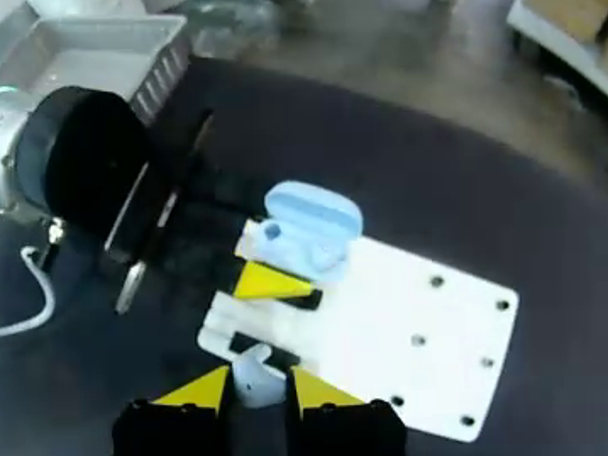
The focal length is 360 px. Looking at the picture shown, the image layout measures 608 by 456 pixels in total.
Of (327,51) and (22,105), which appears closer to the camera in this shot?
(22,105)

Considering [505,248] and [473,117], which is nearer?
[505,248]

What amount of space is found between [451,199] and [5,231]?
570 mm

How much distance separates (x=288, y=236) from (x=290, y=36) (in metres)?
1.464

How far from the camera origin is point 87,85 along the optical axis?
1.465ft

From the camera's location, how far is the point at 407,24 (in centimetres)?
139.2

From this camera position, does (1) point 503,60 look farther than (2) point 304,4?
No

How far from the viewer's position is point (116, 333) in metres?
0.329

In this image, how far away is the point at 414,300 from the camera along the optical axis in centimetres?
33.1

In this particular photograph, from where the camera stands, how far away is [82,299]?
1.114 ft

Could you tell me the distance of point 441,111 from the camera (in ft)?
3.993

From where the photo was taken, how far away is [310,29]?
4.578 ft

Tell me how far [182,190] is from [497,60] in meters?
1.625

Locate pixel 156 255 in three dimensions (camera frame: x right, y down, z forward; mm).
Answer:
(-81, 15, 187)

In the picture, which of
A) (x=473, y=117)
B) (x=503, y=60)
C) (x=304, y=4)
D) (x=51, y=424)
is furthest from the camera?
(x=304, y=4)

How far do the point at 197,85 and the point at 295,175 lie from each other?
19.0 centimetres

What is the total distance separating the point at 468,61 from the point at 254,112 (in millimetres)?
1309

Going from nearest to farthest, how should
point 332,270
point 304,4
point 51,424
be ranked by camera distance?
point 332,270
point 51,424
point 304,4

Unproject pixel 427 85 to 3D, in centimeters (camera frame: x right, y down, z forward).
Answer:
(48.6, -55.3, 126.2)

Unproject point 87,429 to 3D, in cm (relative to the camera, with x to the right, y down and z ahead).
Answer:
(-23.2, 21.9, 29.2)

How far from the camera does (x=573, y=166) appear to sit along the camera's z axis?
1.119 m

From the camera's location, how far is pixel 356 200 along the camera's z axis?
37.3 cm

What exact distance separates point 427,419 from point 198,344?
23.5 cm
